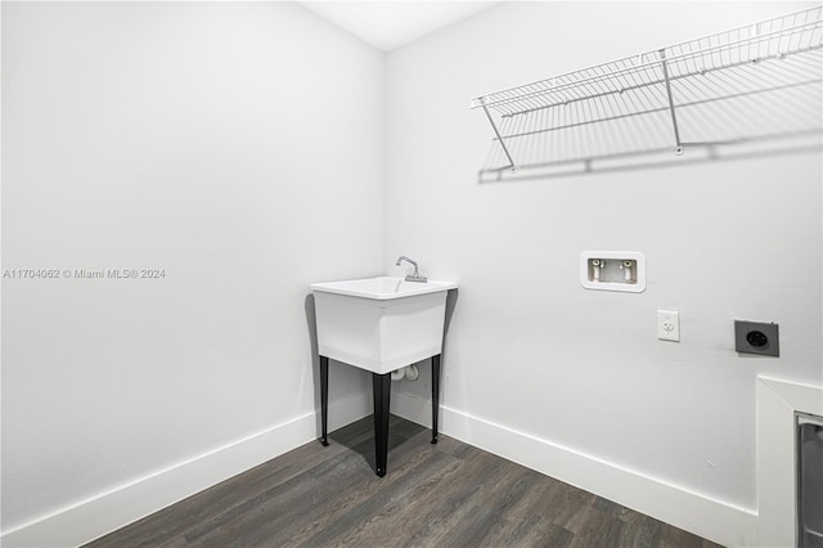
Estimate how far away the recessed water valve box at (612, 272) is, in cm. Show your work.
Endpoints: (579, 272), (646, 272)
Physical size ≈ 26.9 cm
Size in the image = 646 − 579 = 67 px
Focal length ≈ 410 px
Distance from the camera = focal length × physical size / size in the image = 410 × 26.9 / 67 = 164.6 cm
